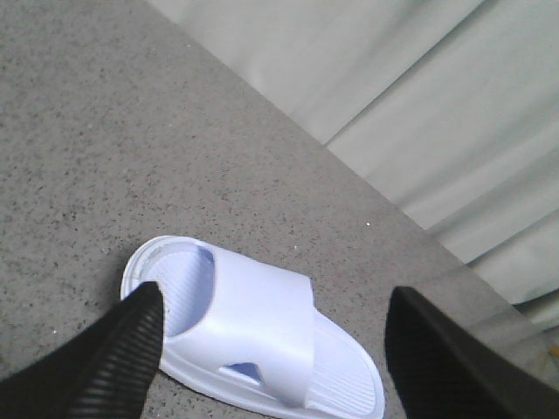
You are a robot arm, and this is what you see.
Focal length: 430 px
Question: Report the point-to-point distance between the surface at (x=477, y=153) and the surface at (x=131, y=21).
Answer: 510 mm.

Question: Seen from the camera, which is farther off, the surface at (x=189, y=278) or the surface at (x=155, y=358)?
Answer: The surface at (x=189, y=278).

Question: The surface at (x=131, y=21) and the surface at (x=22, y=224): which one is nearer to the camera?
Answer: The surface at (x=22, y=224).

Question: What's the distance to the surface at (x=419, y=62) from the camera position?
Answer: 551 mm.

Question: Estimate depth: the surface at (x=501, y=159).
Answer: 642 mm.

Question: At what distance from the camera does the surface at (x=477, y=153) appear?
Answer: 655 mm.

